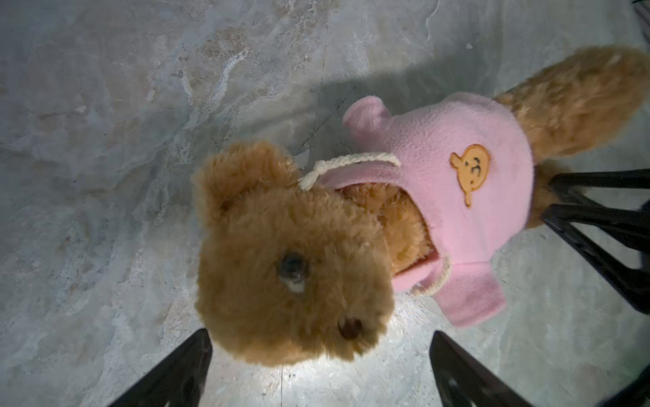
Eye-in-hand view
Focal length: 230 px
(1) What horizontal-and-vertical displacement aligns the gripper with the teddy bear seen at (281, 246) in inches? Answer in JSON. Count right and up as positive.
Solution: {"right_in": -0.7, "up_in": 0.8}
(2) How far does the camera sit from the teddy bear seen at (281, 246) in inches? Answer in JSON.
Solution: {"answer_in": 4.6}
